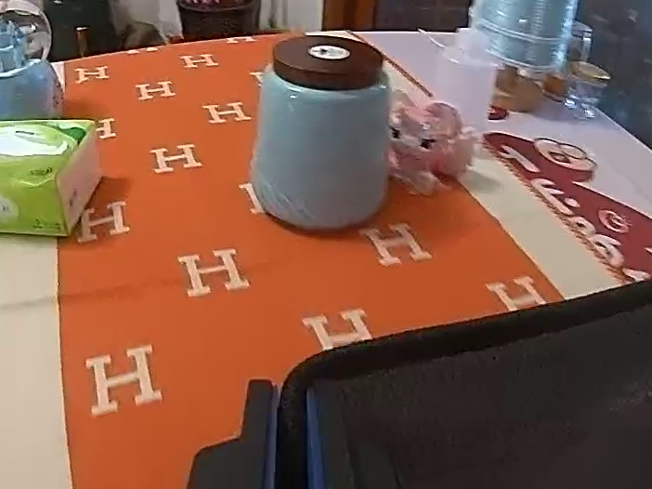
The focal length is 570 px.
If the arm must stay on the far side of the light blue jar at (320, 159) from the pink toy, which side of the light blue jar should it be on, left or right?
left
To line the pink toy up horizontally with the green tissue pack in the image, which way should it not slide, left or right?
right
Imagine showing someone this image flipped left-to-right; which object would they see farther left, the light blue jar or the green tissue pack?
the light blue jar
